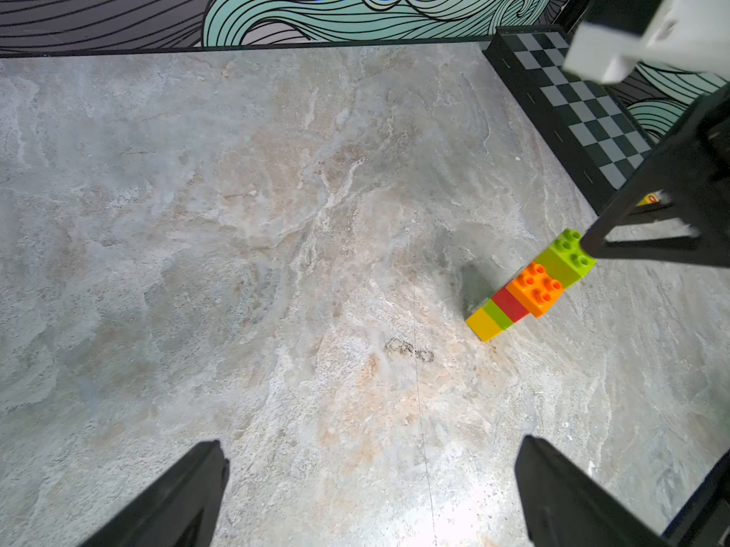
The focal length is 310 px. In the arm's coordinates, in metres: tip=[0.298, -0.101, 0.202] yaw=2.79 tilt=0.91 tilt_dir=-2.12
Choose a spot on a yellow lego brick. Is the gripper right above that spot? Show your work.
Yellow lego brick: at (480, 322)
Where the gripper would land: (315, 435)
Error right in the picture ≈ 0.171 m
Error up in the picture ≈ 0.103 m
Picture right, in the arm's axes = (cos(yaw), sin(yaw)) = (cos(2.79), sin(2.79)) = (-0.939, 0.344)
Picture up, in the arm's axes = (-sin(yaw), cos(yaw)) = (-0.344, -0.939)
Move = error right × picture right + error up × picture up = 0.171 × (-0.939, 0.344) + 0.103 × (-0.344, -0.939) = (-0.196, -0.038) m
Goal = tip + move = (0.298, -0.101) + (-0.196, -0.038) = (0.102, -0.139) m
Length of the move = √((-0.196)² + (-0.038)²) = 0.200 m
Lined up (within 0.02 m)? 0.200 ≥ 0.02, so no
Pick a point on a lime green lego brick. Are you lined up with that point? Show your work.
Lime green lego brick: at (568, 263)
Where the gripper would land: (315, 435)
Error right in the picture ≈ 0.185 m
Error up in the picture ≈ 0.119 m
Picture right, in the arm's axes = (cos(yaw), sin(yaw)) = (cos(2.79), sin(2.79)) = (-0.939, 0.344)
Picture up, in the arm's axes = (-sin(yaw), cos(yaw)) = (-0.344, -0.939)
Move = error right × picture right + error up × picture up = 0.185 × (-0.939, 0.344) + 0.119 × (-0.344, -0.939) = (-0.215, -0.048) m
Goal = tip + move = (0.298, -0.101) + (-0.215, -0.048) = (0.083, -0.149) m
Length of the move = √((-0.215)² + (-0.048)²) = 0.220 m
Lined up (within 0.02 m)? 0.220 ≥ 0.02, so no
